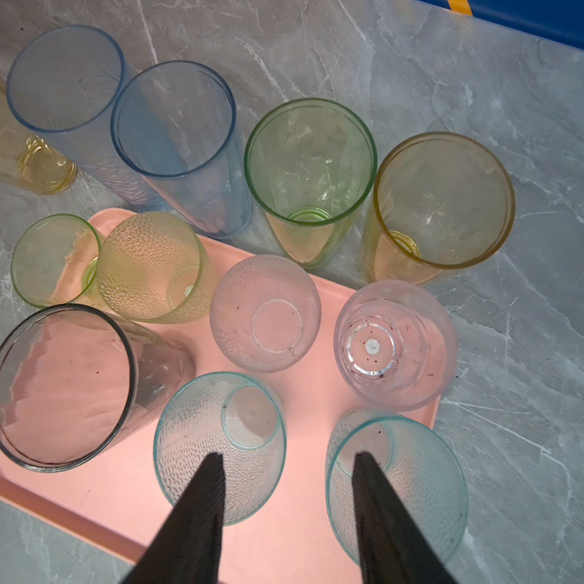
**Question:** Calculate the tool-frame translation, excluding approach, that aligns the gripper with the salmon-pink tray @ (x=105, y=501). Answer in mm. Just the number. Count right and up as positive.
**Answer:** -172, -207

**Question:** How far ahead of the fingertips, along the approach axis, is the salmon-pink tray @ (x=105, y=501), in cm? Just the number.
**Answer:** 11.9

